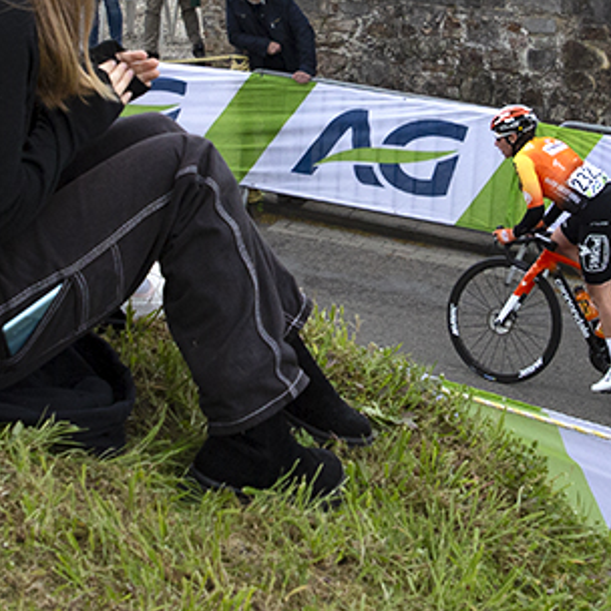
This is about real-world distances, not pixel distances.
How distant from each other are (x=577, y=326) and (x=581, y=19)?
3.88 meters

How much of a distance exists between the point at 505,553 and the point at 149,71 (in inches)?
62.2

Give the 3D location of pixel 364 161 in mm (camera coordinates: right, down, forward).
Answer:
(500, -1214, 13295)

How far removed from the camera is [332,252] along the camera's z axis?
13360 mm

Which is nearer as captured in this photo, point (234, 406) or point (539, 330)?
point (234, 406)

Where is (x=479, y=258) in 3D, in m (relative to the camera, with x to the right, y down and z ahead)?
(1.45, -0.40, 13.22)

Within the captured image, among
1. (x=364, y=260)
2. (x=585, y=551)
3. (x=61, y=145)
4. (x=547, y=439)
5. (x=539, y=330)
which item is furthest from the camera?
(x=364, y=260)

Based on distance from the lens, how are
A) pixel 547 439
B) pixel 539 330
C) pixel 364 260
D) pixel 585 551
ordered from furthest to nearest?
pixel 364 260 → pixel 539 330 → pixel 547 439 → pixel 585 551

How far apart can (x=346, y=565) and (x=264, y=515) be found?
0.78 ft

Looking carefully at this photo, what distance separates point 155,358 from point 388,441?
0.74m

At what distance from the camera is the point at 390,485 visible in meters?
4.37

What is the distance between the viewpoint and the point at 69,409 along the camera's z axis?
3.99 meters

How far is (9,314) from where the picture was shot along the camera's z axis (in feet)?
12.1

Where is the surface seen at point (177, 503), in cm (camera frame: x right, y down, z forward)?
(-32, 49, 397)

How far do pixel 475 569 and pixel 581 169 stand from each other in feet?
21.3

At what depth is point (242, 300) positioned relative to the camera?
3.79m

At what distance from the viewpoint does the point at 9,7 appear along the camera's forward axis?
354 cm

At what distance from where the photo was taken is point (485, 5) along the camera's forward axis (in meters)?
14.6

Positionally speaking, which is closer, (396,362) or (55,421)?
(55,421)

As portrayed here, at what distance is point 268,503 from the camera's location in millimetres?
4016

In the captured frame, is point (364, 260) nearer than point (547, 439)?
No

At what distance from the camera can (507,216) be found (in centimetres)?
1239

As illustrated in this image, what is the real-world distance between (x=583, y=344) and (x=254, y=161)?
3726 mm
